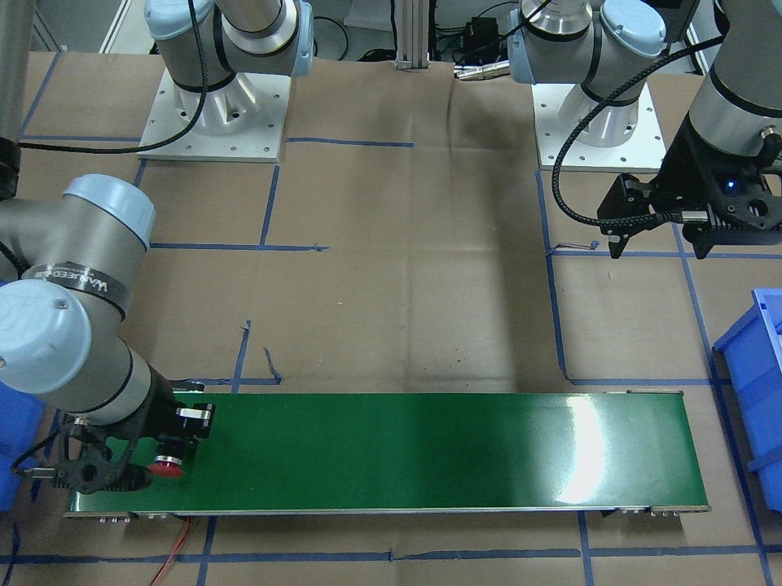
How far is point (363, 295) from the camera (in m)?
0.929
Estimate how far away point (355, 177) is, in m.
1.042
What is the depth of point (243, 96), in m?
1.049
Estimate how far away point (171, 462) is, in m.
0.671
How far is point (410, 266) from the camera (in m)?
0.955
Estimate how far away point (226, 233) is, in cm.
97.8
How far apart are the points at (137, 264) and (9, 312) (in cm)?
11.0
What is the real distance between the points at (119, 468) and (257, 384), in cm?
32.1
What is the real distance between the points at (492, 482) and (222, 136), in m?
0.795
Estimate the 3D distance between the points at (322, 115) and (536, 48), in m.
0.442
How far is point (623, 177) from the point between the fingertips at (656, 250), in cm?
12.0
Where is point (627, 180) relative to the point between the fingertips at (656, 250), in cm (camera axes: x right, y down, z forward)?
-5.8, -5.6, -9.0
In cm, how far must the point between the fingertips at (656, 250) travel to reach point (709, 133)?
18.3
